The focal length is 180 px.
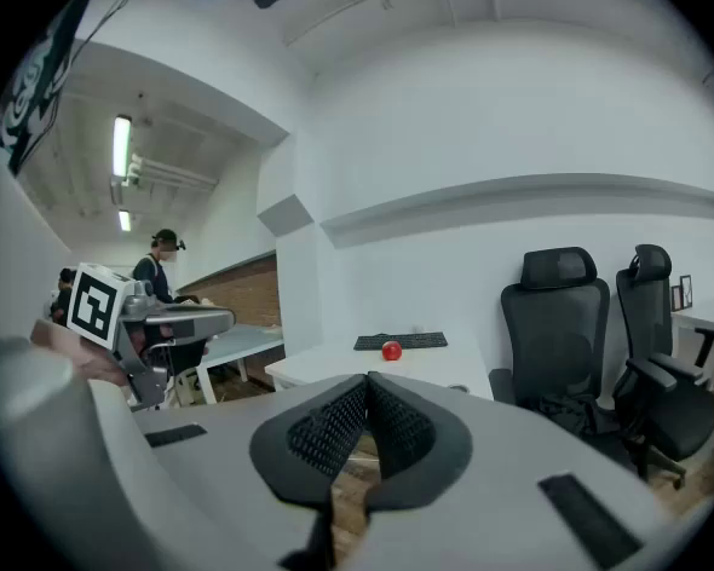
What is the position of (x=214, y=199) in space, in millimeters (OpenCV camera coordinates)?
(-2355, -1411, 2451)

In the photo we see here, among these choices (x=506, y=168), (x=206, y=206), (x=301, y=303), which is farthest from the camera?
(x=206, y=206)

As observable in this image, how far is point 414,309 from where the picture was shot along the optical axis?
0.99 meters

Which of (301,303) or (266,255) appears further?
(266,255)

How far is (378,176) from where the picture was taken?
0.91 m

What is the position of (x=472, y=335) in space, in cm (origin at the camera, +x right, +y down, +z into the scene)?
(59.1, 26.1, 82.8)

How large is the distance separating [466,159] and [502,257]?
0.51 meters

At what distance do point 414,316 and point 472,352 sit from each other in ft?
1.27

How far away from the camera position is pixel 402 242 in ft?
3.34

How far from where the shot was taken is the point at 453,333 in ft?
2.89

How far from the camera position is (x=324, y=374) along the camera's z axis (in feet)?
2.12

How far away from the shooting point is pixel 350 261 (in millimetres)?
1209

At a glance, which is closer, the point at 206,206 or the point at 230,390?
the point at 230,390

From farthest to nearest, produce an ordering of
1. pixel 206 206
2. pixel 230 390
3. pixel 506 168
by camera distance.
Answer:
pixel 206 206 > pixel 230 390 > pixel 506 168

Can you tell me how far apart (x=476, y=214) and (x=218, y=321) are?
106.5 cm

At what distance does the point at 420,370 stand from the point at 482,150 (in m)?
1.00

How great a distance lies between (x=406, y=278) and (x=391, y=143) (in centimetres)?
78.1

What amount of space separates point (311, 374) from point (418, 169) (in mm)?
1044

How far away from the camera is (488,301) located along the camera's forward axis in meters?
0.79

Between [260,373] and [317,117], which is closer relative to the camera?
[317,117]

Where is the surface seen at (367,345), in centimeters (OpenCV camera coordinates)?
(4.9, 29.6, 87.9)

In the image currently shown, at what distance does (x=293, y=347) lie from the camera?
1.28 metres

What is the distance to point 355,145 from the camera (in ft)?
3.23
